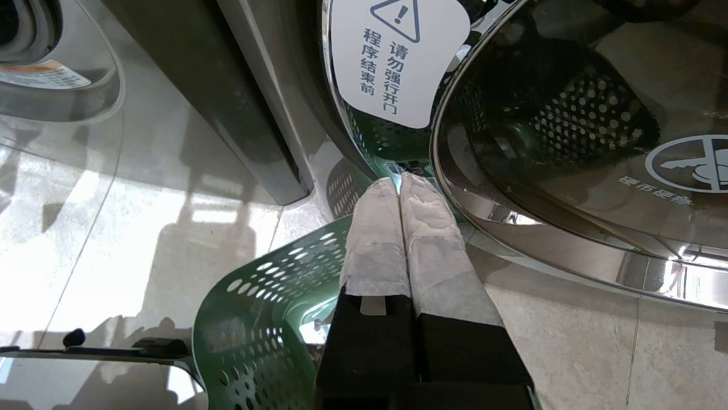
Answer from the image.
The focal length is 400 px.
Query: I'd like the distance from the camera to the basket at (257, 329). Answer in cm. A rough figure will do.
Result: Approximately 56 centimeters.
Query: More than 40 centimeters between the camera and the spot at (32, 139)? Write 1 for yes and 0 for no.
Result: 1
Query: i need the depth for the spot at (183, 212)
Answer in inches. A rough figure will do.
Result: Approximately 31 inches.
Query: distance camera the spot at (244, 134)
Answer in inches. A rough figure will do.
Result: Approximately 19 inches.
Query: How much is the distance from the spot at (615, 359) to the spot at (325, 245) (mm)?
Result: Approximately 575 millimeters.
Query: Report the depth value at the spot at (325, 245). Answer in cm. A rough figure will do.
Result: Approximately 48 centimeters.
